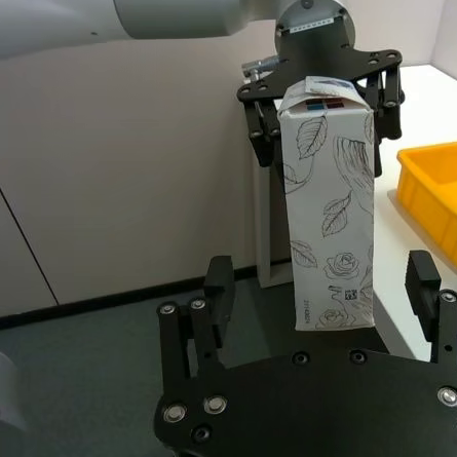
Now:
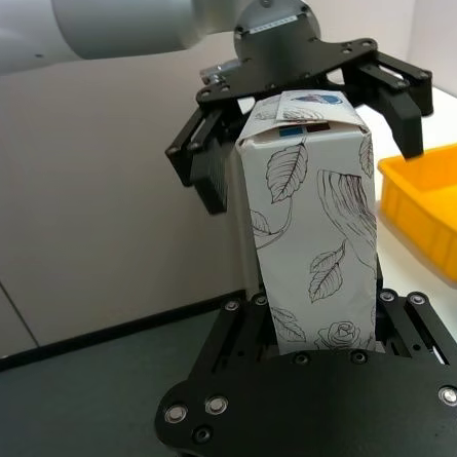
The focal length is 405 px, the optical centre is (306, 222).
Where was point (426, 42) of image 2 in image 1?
[454, 35]
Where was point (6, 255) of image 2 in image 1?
[34, 216]
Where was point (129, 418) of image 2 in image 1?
[141, 378]
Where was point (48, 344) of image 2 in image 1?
[68, 303]
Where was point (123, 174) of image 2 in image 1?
[148, 145]
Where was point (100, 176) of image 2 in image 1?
[126, 146]
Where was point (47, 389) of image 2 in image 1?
[65, 345]
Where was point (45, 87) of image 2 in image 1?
[80, 57]
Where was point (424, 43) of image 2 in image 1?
[451, 36]
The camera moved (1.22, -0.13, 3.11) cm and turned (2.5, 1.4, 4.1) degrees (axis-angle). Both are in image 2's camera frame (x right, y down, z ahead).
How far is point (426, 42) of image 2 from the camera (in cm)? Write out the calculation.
In image 1: (454, 35)
Lens distortion: small
Corrected for the turn = (454, 35) rotated by (-2.5, -1.4, -4.1) degrees = (427, 48)
Parallax in y = 48 - 42 = 6 px, too small to triangulate
Depth by eye ≈ 90.9 cm
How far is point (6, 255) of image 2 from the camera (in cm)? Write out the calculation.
In image 1: (34, 216)
Lens distortion: small
Corrected for the turn = (34, 216) rotated by (-2.5, -1.4, -4.1) degrees = (20, 254)
Parallax in x = 20 - 6 = 14 px
Pixels from centre = 20 - 306 = -286 px
Depth = (focal length × move right - pixels from centre × move ahead) / parallax = (405 × 1.22 - (-286) × 3.11) / 14 = (494.1 - (-889.46)) / 14 = 1383.56 / 14 = 98.8 cm
